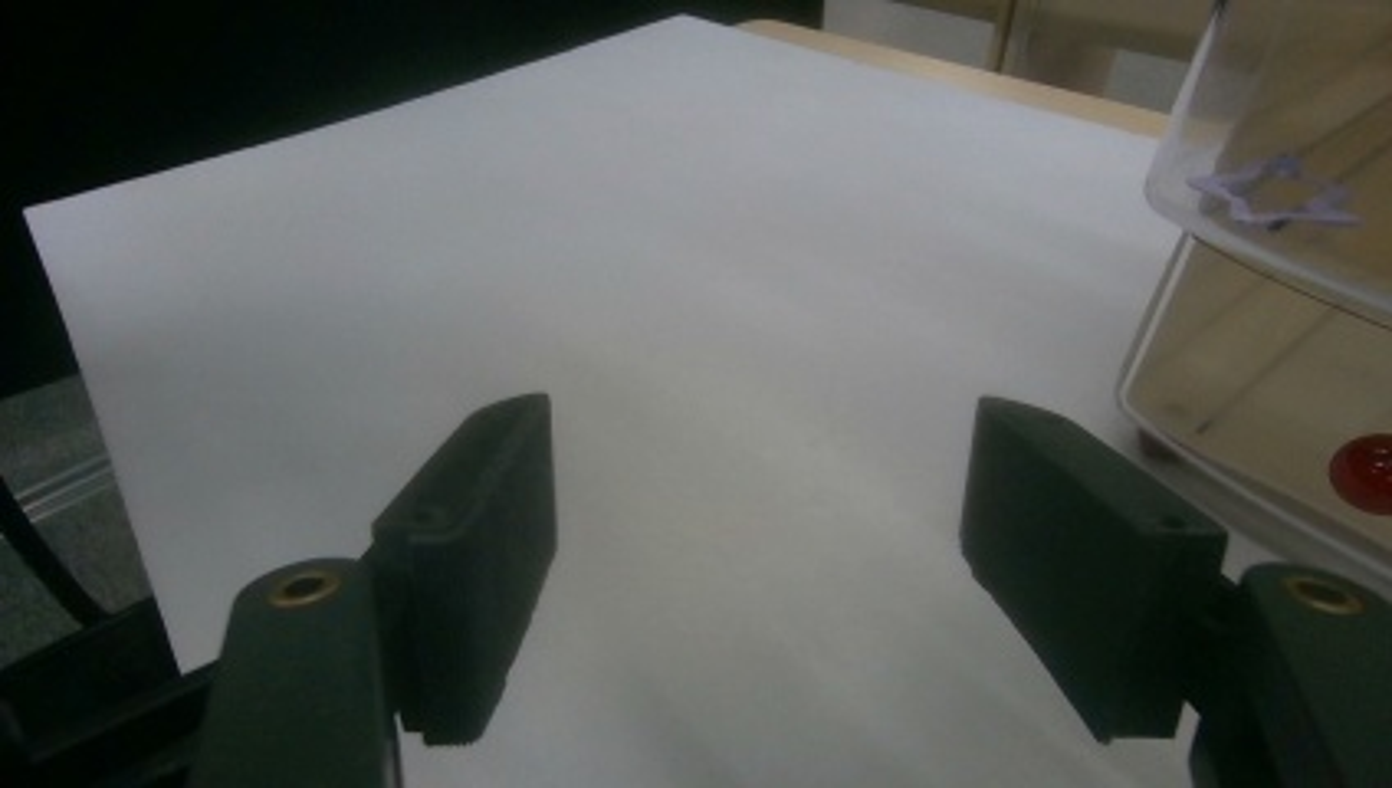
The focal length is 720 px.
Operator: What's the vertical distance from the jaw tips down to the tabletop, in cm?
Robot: 10.3
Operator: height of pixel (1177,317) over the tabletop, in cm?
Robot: 5.7
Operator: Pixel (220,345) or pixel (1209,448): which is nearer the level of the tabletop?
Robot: pixel (220,345)
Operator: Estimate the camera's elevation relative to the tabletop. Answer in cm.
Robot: 18.6
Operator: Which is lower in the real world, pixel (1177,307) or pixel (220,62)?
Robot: pixel (220,62)
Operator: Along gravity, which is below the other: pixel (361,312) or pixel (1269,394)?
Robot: pixel (361,312)
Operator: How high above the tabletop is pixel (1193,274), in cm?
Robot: 7.2
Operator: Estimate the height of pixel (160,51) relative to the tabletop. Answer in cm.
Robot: 3.2
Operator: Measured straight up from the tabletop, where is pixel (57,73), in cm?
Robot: 3.2
